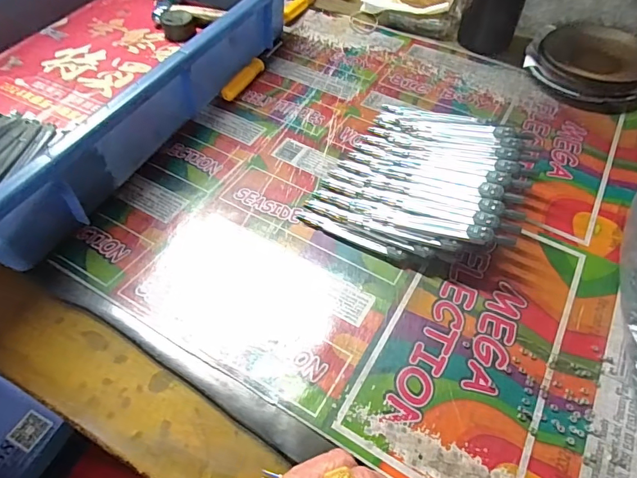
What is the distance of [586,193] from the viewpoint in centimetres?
38.9

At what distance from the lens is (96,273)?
327 mm

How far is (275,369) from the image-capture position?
0.285 m

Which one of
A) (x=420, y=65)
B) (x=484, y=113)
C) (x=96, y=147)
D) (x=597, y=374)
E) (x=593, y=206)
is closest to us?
(x=597, y=374)

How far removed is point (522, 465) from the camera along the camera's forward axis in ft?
0.836

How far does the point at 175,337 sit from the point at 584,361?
277 mm

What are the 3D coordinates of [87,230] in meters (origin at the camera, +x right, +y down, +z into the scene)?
(-0.180, -0.006, 0.347)

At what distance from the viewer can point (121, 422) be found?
269mm

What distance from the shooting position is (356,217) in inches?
13.76

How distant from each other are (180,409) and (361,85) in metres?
0.373

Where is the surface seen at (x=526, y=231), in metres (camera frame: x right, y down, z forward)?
(0.170, -0.006, 0.356)

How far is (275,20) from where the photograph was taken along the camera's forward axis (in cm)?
49.9

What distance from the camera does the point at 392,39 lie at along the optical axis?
0.542 meters

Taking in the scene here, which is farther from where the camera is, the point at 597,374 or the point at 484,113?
the point at 484,113

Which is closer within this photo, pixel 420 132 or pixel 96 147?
pixel 96 147

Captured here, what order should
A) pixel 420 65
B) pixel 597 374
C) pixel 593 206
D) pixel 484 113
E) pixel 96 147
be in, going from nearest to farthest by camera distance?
pixel 597 374 → pixel 96 147 → pixel 593 206 → pixel 484 113 → pixel 420 65

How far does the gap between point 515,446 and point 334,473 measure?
0.427ft

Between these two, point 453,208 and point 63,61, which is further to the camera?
point 63,61

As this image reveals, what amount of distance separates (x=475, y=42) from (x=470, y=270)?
1.083 ft

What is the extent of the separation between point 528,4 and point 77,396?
62.4 centimetres

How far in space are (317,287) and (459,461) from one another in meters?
0.145

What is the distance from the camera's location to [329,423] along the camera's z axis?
26.5 centimetres

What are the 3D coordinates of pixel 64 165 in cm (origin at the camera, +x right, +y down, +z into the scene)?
(-17.3, -5.0, 30.3)
